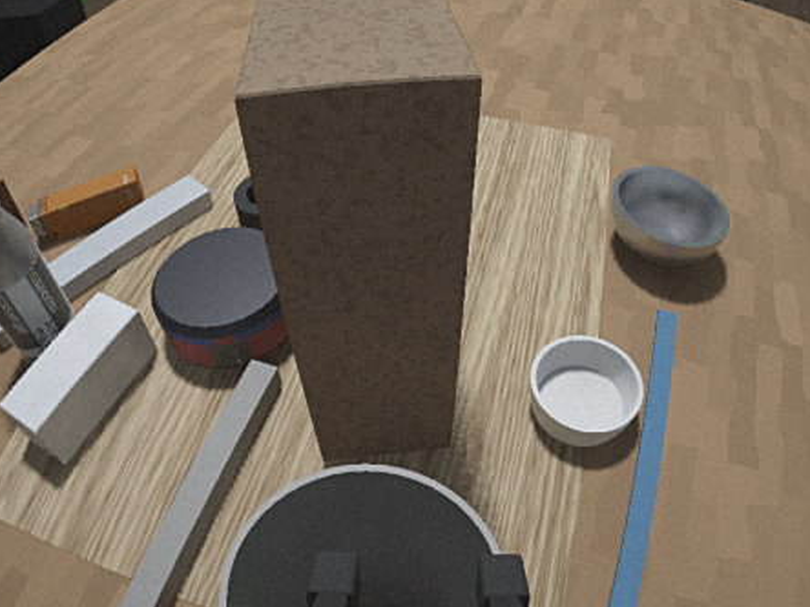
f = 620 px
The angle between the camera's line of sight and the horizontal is 49 deg.
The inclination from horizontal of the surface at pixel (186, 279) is 0 deg.
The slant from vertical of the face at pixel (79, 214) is 0 deg.
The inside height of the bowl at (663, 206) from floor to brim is 3cm.
